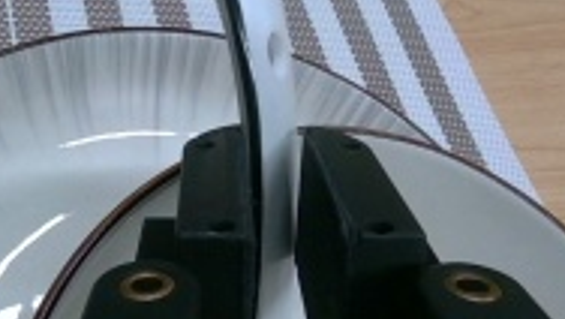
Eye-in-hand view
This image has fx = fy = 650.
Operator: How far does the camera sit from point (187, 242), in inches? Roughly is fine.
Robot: 3 inches
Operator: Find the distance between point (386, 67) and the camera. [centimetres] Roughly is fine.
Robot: 24 centimetres
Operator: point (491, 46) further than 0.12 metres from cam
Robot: Yes
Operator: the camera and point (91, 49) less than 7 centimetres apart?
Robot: No
